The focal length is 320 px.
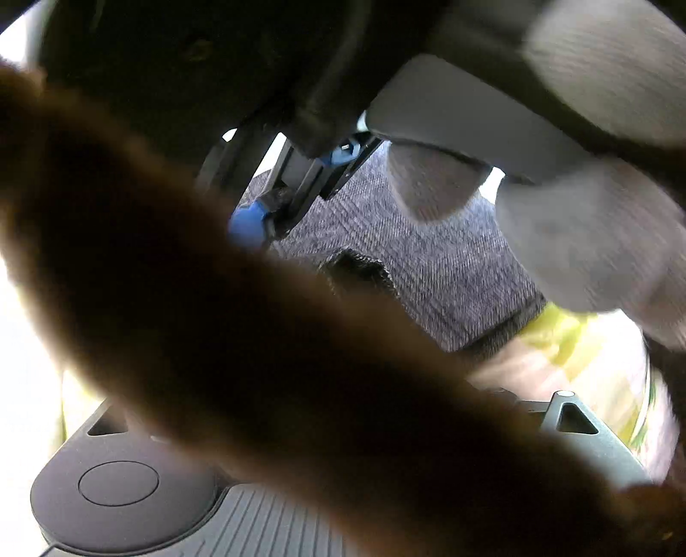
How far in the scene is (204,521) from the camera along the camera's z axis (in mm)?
41

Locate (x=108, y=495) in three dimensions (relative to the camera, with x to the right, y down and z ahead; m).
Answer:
(-0.045, 0.038, 0.039)

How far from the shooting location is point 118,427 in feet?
0.20

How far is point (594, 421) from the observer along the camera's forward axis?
2.45 inches

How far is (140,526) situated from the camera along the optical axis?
35 millimetres

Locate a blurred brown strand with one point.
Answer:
(257,351)

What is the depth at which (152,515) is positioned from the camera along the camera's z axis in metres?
0.04

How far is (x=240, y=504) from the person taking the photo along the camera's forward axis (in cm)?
4.8

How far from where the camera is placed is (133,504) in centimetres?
4.0

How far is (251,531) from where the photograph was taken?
0.04 meters

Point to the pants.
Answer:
(432, 265)

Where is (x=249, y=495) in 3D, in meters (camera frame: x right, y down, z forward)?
(-0.018, 0.038, 0.050)
